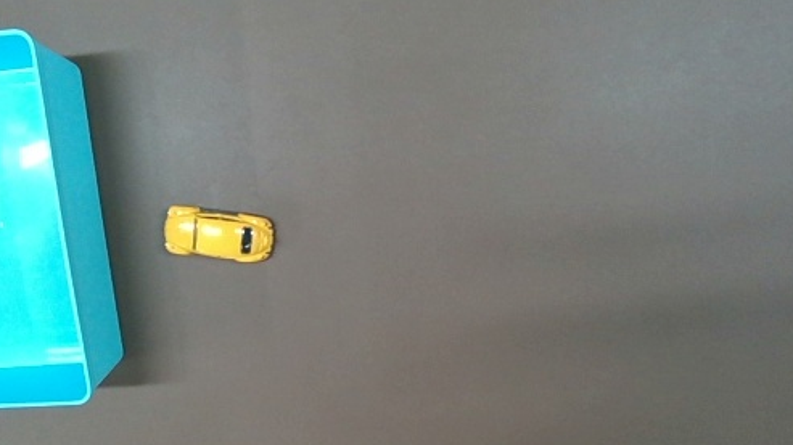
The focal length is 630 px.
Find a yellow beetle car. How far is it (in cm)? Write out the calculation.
Pixel: (193, 230)
Opposite edges: (164, 228), (274, 240)
Size in pixels = √((274 - 164)² + (240 - 228)²) = 111 px
Actual size ≈ 10.7 cm
Depth = focal length × actual size / size in pixels = 630 × 10.7 / 111 = 60.7 cm
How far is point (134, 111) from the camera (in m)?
0.60
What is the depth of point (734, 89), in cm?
56.7
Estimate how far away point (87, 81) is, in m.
0.60
